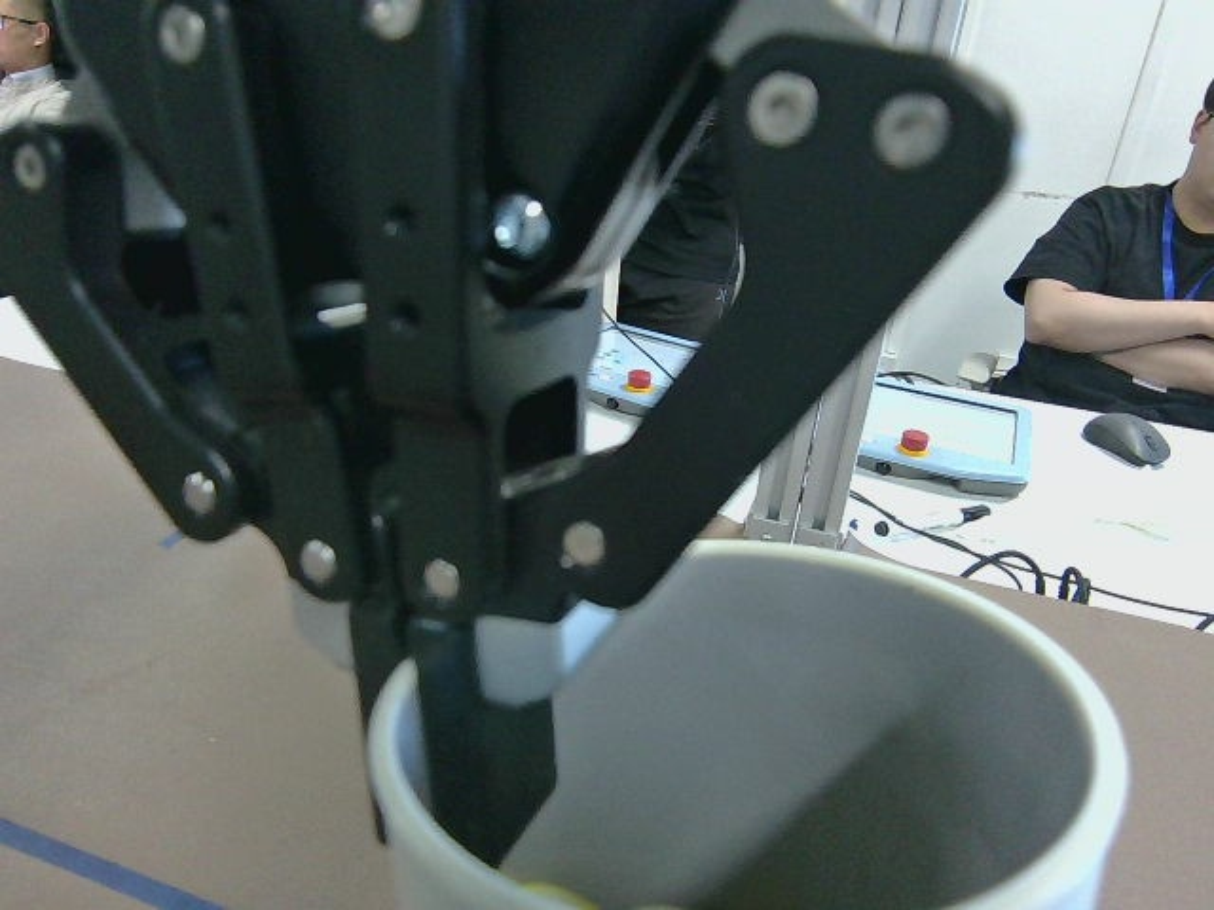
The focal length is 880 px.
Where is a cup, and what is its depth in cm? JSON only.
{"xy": [807, 728], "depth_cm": 15.2}
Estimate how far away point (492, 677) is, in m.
0.11
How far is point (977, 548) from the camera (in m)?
0.85
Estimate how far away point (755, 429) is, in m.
0.09
